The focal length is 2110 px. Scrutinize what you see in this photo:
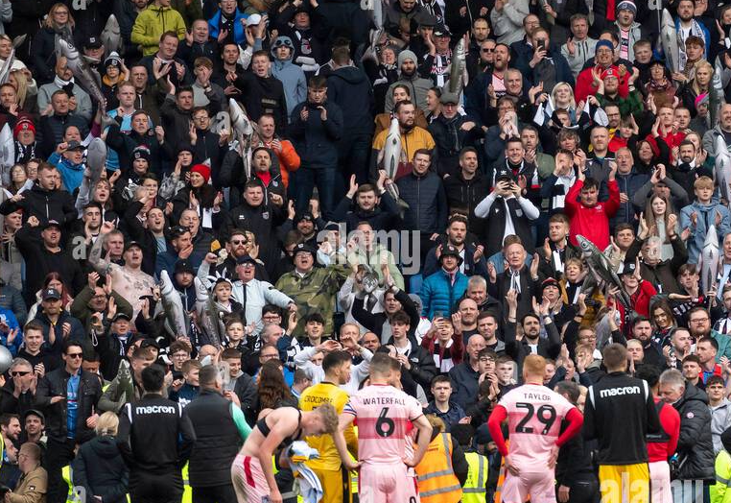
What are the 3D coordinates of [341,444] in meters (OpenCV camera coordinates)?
(-0.19, 1.48, 16.16)

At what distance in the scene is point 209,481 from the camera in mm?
16672

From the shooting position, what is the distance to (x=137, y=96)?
24122 millimetres

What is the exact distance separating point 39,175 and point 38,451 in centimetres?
447

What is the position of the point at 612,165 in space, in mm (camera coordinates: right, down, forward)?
(2810, -976, 24021)

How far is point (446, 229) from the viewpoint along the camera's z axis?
23665 mm

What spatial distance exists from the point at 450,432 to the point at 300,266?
171 inches

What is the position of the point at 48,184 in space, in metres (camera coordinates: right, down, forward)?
(-3.35, -0.70, 22.29)

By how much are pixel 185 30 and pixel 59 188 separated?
373 cm

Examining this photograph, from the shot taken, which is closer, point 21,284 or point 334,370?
point 334,370

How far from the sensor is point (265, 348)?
2033 cm

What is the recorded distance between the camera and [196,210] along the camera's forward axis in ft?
74.0

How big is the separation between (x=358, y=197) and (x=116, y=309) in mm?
3536

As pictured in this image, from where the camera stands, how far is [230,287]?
21577mm

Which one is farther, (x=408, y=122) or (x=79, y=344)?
(x=408, y=122)

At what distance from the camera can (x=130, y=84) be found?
2411 centimetres

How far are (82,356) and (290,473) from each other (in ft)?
9.10

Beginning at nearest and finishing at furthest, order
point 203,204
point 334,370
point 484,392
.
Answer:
point 334,370, point 484,392, point 203,204

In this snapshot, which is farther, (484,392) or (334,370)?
(484,392)

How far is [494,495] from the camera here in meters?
19.2

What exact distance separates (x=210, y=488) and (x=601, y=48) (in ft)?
34.8

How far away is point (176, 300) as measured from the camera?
2151 cm

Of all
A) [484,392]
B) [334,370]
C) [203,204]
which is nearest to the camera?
[334,370]
